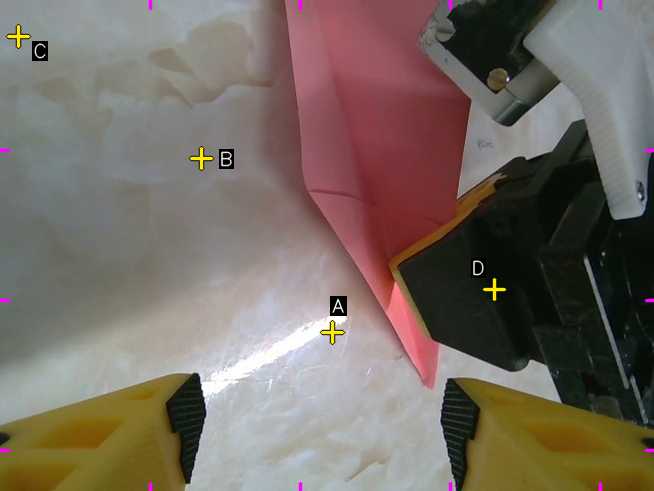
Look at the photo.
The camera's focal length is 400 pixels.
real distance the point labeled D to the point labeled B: 11 cm
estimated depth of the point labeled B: 15 cm
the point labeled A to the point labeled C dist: 15 cm
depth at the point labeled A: 18 cm
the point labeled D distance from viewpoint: 13 cm
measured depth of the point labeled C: 12 cm
